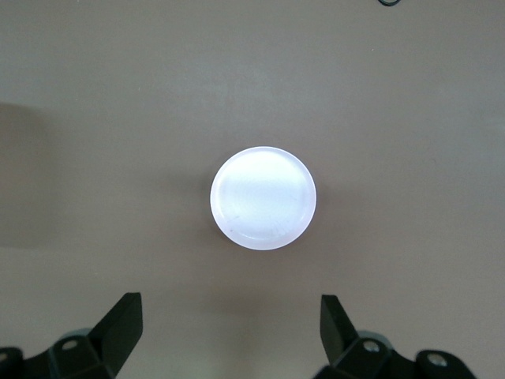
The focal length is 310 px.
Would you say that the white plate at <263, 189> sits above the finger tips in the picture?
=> Yes
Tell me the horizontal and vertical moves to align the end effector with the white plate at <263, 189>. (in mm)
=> Right by 31 millimeters, up by 19 millimeters
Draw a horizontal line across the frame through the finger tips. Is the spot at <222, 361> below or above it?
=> Below
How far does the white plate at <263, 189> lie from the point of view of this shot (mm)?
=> 542 millimeters
